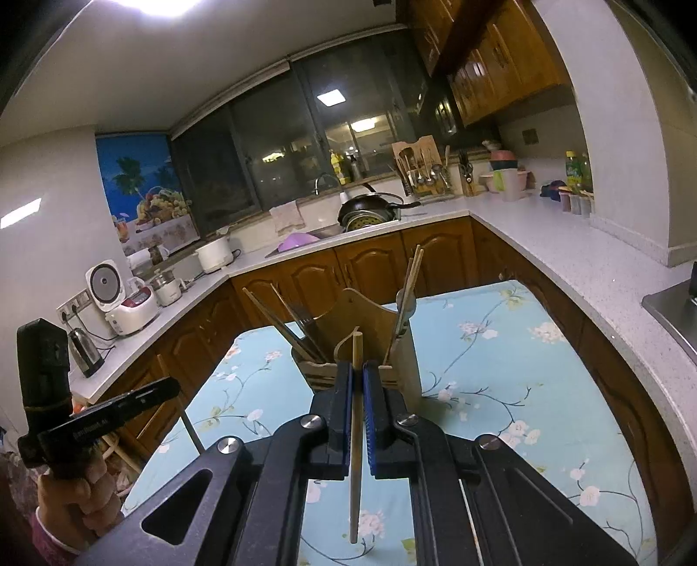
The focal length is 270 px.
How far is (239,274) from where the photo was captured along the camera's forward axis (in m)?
1.53

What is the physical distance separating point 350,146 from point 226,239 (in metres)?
1.14

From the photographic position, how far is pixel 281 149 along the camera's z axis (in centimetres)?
182.2

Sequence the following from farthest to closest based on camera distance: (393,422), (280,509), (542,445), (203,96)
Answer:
(203,96) → (542,445) → (393,422) → (280,509)

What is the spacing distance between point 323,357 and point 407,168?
1.43m

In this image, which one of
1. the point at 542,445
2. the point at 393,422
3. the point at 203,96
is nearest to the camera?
the point at 393,422

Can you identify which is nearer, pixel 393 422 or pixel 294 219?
pixel 393 422

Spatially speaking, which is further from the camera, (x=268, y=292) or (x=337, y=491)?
(x=268, y=292)

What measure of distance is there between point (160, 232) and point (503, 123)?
2.72 meters

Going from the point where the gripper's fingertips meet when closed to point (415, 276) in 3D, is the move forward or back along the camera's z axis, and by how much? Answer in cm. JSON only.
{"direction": "forward", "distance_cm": 15.9}

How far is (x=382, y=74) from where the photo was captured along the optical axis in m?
1.45

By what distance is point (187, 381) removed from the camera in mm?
1087

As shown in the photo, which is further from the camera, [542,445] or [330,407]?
[542,445]

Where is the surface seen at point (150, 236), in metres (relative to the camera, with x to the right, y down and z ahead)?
(-1.575, -0.482, 1.608)

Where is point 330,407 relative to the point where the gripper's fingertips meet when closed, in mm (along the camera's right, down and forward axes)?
(-9, 1, -41)

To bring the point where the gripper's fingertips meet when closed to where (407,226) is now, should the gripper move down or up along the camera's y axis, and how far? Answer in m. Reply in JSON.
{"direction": "up", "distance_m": 0.388}

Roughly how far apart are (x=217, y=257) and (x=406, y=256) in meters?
1.31

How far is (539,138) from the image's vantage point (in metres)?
1.01

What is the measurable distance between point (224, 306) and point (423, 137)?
160.6 centimetres

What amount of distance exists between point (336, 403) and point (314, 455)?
2.5 centimetres

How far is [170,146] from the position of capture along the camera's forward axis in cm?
178.0

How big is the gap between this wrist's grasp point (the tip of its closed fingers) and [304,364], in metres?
0.24

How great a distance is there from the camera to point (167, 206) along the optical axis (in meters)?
1.80

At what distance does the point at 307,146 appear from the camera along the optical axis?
5.858 feet

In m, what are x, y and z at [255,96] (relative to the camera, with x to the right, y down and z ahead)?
(-0.802, -1.652, 1.618)

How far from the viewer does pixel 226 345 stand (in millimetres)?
1422

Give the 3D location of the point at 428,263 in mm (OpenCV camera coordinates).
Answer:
(381, -181, 1334)
